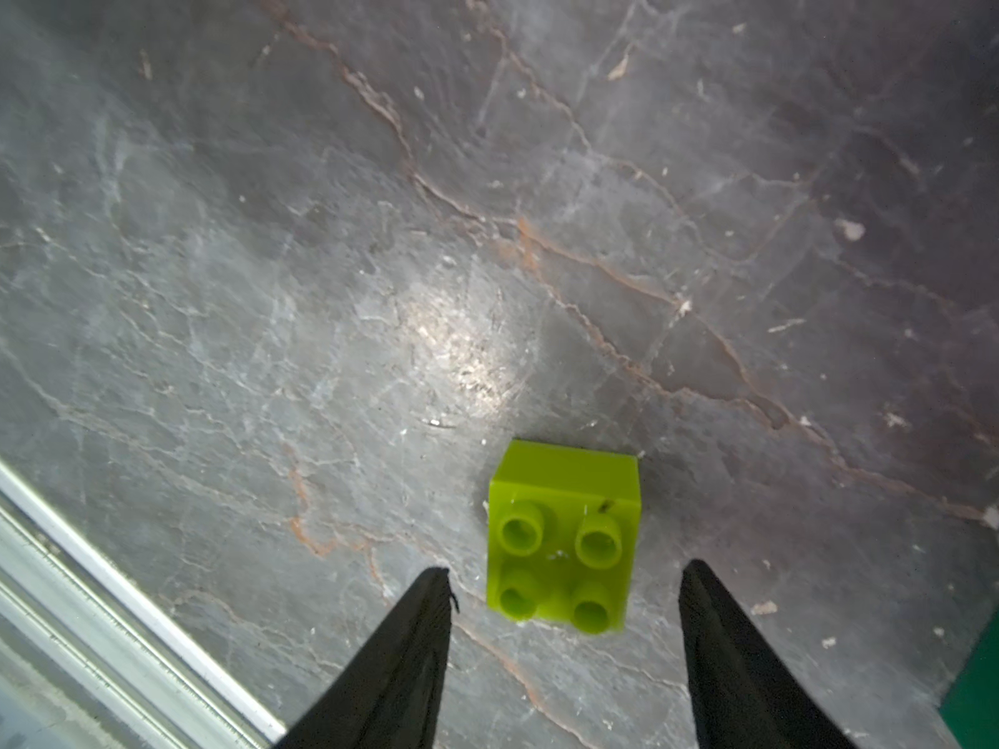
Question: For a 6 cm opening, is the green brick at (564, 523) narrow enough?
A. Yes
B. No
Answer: A

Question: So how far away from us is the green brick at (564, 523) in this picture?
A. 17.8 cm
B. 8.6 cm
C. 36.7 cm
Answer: B

